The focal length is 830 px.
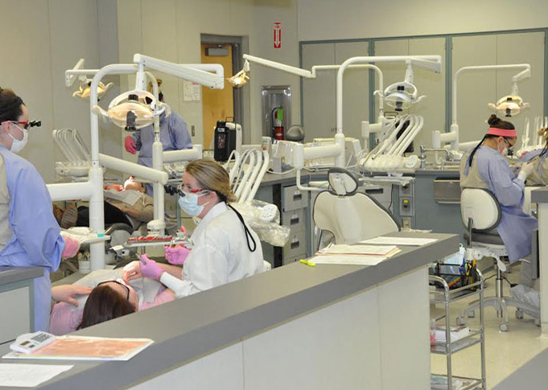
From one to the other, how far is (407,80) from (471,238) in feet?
3.97

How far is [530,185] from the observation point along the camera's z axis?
6777 mm

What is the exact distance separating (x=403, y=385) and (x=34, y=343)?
184cm

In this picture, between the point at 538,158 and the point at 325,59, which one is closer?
the point at 538,158

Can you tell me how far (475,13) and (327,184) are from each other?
5781mm

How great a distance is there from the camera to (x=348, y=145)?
736cm

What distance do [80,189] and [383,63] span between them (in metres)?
7.12

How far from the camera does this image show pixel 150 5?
9.31 m

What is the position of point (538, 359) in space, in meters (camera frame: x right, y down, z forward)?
(0.51, 0.31, 1.59)

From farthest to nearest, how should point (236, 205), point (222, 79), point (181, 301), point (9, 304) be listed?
1. point (236, 205)
2. point (222, 79)
3. point (9, 304)
4. point (181, 301)

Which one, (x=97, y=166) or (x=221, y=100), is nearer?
(x=97, y=166)

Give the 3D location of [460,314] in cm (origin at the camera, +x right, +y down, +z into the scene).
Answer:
(117, 75, 521)

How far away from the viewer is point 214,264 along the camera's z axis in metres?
3.23

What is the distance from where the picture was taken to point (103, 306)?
305cm

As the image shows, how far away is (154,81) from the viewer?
583 cm

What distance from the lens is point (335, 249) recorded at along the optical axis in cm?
332

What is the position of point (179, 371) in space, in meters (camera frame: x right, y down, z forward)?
(-0.25, 0.47, 2.23)

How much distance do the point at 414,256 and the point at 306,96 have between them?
26.9 ft

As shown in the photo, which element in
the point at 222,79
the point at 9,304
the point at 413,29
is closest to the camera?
the point at 9,304

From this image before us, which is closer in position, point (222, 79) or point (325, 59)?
point (222, 79)

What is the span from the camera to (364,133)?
744cm

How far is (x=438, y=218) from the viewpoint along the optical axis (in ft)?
23.8

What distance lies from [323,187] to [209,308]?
2907 mm
